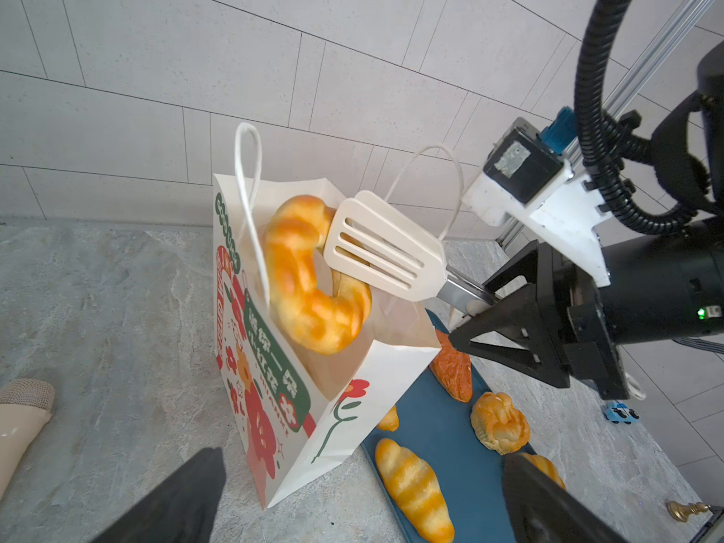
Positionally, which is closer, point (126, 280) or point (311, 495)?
point (311, 495)

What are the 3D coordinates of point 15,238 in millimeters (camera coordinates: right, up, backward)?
(-509, 45, -452)

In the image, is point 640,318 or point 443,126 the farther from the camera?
point 443,126

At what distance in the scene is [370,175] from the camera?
67.5 centimetres

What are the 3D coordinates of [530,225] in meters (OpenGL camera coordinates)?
(0.094, 0.023, -0.169)

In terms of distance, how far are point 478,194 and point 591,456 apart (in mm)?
619

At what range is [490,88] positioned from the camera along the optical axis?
0.624 m

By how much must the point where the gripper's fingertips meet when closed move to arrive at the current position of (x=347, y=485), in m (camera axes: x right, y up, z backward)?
(-0.019, -0.204, -0.288)

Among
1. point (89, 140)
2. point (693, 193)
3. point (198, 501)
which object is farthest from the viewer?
point (89, 140)

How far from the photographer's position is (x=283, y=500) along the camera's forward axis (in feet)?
1.134

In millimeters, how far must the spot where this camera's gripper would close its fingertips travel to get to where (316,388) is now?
108

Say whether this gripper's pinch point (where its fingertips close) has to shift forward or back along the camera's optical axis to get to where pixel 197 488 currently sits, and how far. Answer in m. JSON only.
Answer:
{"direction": "back", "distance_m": 0.017}

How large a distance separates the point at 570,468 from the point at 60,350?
78.1 centimetres

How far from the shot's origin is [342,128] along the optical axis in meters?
0.581

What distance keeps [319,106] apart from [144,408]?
1.626ft

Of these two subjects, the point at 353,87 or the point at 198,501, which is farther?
the point at 353,87

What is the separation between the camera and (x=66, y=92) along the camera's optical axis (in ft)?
1.374

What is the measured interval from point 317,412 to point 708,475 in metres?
0.889

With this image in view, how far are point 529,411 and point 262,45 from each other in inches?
28.62

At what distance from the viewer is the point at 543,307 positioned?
0.170 metres

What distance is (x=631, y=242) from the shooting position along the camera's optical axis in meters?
0.173

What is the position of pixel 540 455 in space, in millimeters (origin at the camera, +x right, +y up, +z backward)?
(280, -270, -456)

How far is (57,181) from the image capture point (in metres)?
0.481

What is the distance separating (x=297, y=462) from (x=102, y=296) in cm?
38.8

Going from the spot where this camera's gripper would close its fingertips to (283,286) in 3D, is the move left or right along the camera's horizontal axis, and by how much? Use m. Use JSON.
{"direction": "left", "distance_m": 0.041}

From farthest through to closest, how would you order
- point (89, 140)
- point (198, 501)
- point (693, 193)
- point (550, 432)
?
point (550, 432) > point (89, 140) > point (693, 193) > point (198, 501)

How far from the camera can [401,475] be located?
374 millimetres
